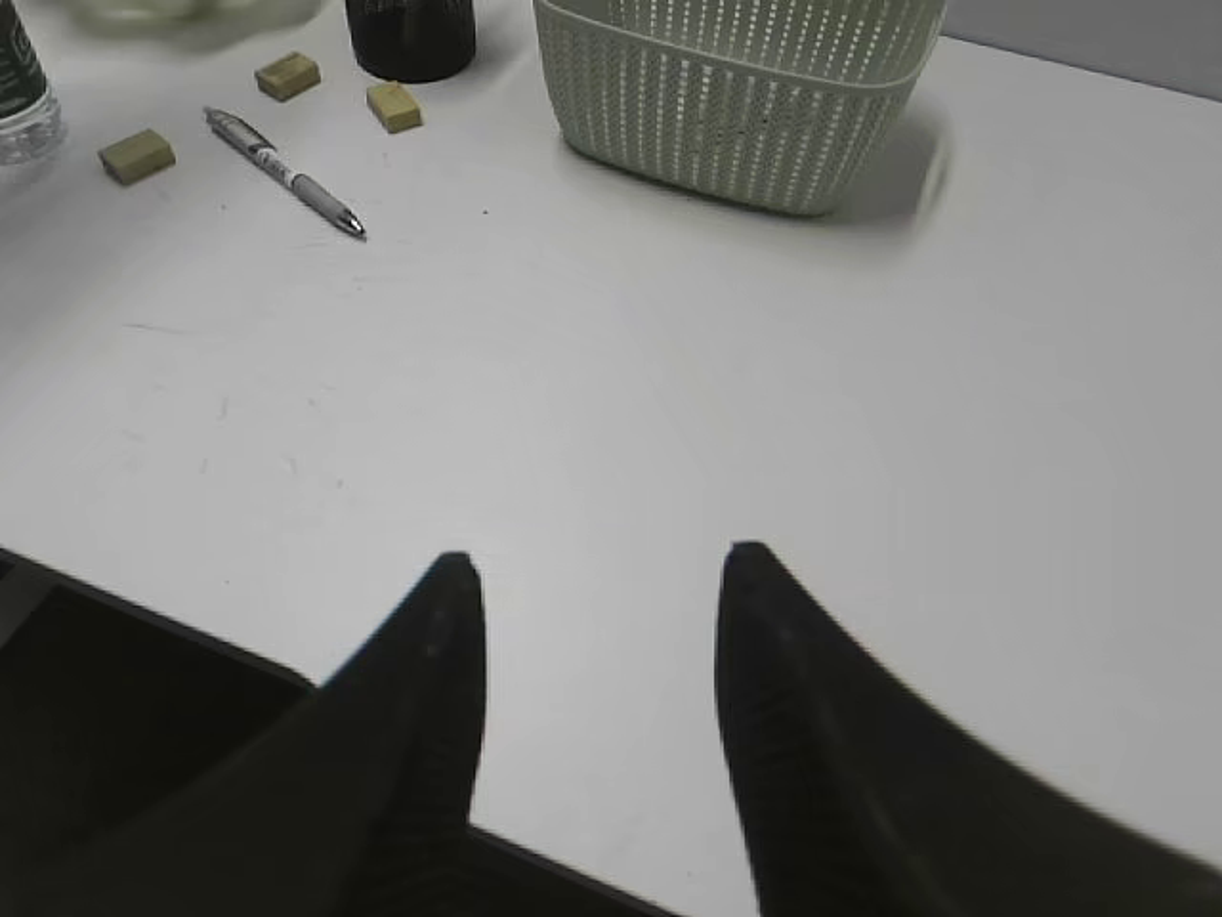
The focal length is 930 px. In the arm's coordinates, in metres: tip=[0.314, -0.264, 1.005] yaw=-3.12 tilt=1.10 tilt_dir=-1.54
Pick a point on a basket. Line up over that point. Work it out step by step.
Basket: pixel (736, 79)
Where the gripper would land: below the image
Error right in the image ≈ 0.069 m
Error up in the image ≈ 0.354 m
Image right, in the arm's axes = (cos(yaw), sin(yaw)) = (cos(-3.12), sin(-3.12)) = (-1.000, -0.022)
Image up, in the arm's axes = (-sin(yaw), cos(yaw)) = (0.022, -1.000)
Move = error right * image right + error up * image up = 0.069 * (-1.000, -0.022) + 0.354 * (0.022, -1.000) = (-0.061, -0.356) m
New position = tip + move = (0.314, -0.264) + (-0.061, -0.356) = (0.253, -0.620) m
Distance to move = sqrt((-0.061)^2 + (-0.356)^2) = 0.361 m
Lined up already (within 0.02 m)? 0.361 >= 0.02, so no
